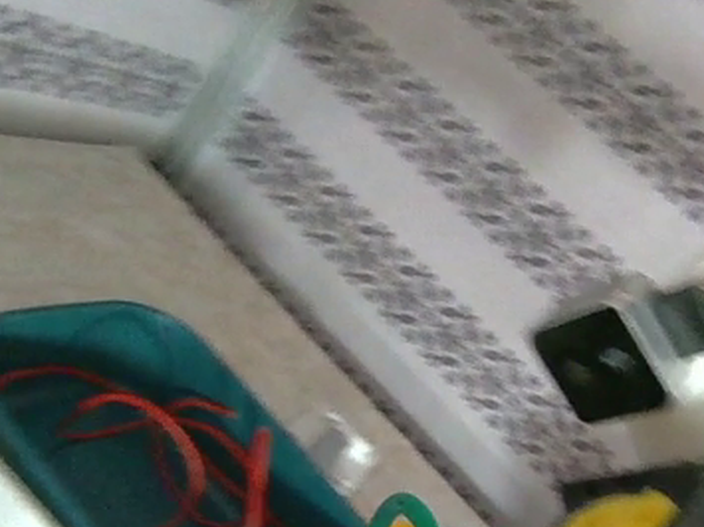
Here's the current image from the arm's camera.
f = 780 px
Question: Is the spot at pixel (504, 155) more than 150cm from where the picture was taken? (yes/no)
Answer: no

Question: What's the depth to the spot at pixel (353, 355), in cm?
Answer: 80.8cm

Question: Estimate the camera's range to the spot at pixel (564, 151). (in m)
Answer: 0.698m

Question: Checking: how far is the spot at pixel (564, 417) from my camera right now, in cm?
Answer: 70.5cm

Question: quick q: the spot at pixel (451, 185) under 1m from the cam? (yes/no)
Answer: yes

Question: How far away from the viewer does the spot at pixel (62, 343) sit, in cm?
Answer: 46.1cm

